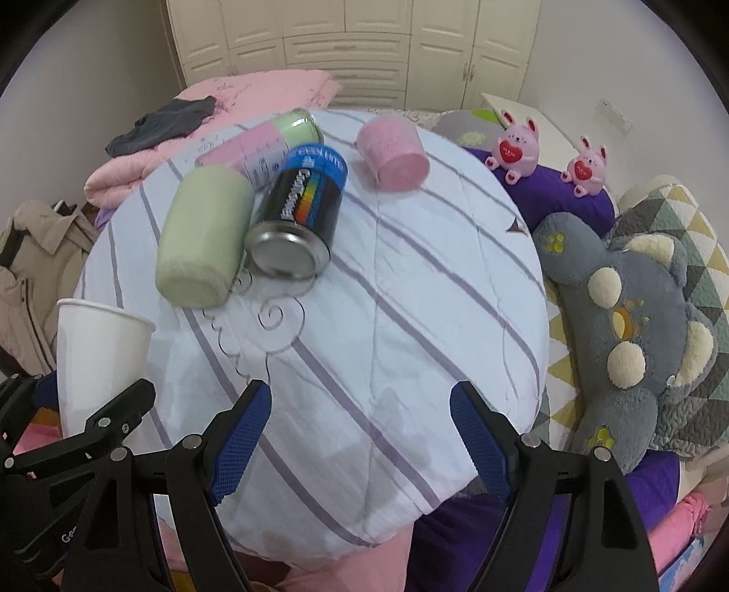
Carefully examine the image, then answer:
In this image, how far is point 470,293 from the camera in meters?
0.21

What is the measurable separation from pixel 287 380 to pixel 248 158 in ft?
0.68

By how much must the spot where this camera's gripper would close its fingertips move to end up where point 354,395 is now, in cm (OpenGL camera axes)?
(-0.4, -1.6, -4.4)

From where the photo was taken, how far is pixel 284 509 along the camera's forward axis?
5.43 inches

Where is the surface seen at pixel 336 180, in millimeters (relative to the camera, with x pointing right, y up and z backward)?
(-19, 107, -210)

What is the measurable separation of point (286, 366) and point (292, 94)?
1161 mm

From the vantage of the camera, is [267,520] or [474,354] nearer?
[267,520]

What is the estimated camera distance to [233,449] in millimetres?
76

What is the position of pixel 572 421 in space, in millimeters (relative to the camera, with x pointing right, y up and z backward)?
(460, -234, -442)

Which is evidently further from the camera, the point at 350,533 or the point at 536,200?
the point at 536,200

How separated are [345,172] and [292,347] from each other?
0.527 feet

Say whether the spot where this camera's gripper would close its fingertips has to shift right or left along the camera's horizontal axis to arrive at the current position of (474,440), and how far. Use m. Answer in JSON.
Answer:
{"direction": "right", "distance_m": 0.040}

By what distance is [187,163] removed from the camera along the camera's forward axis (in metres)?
0.32

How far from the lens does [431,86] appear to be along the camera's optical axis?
1.36 meters

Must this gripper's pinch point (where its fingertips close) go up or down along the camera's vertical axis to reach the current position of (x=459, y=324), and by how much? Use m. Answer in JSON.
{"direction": "up", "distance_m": 0.027}

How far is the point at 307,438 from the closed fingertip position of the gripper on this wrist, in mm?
62

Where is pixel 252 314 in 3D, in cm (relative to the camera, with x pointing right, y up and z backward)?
(-8.1, -0.2, -20.3)

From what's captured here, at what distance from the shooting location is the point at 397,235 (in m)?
0.24

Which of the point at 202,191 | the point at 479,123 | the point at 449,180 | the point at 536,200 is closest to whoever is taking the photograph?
the point at 202,191

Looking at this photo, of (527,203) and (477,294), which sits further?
(527,203)

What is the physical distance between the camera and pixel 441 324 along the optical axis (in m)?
0.20

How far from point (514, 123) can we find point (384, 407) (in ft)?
2.07

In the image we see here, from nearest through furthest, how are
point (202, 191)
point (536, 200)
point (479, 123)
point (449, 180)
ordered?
1. point (202, 191)
2. point (449, 180)
3. point (536, 200)
4. point (479, 123)

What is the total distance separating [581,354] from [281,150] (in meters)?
0.68

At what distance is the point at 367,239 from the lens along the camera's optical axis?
0.24 meters

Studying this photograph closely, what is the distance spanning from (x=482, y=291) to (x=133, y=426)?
24.8 cm

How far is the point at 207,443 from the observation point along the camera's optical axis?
0.07m
